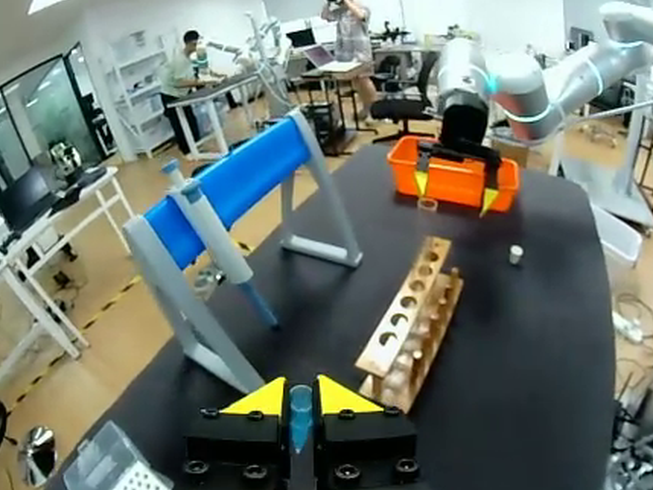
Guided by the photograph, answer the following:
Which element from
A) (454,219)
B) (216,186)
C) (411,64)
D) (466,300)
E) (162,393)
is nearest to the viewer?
(216,186)

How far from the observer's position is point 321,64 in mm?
2501

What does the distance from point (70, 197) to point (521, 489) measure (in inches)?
77.99

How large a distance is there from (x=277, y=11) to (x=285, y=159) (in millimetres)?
6521

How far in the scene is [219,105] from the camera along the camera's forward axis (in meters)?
4.215

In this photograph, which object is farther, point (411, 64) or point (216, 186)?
point (411, 64)

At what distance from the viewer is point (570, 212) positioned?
602 millimetres

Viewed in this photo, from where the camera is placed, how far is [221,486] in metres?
0.061

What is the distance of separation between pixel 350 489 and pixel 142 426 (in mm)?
453

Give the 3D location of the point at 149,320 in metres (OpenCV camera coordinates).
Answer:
(-0.982, 0.418, 1.582)

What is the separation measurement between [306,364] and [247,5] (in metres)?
6.634

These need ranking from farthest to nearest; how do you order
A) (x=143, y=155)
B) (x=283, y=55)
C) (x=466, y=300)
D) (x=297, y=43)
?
(x=297, y=43) → (x=143, y=155) → (x=283, y=55) → (x=466, y=300)

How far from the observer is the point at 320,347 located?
45.1 centimetres

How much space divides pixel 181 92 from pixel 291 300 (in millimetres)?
3392

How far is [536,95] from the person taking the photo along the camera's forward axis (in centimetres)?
43.6

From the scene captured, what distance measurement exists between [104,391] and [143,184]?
263.4 centimetres

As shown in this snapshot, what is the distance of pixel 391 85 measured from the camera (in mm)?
3216

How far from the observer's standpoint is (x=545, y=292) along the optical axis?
0.452 m

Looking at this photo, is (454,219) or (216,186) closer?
(216,186)

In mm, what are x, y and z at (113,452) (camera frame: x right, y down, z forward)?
(-290, 288, 306)

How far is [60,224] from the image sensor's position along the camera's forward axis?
282.2 centimetres

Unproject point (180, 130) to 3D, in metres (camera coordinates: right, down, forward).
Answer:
(-1.731, -1.413, 3.447)

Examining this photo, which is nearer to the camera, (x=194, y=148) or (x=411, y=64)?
(x=194, y=148)
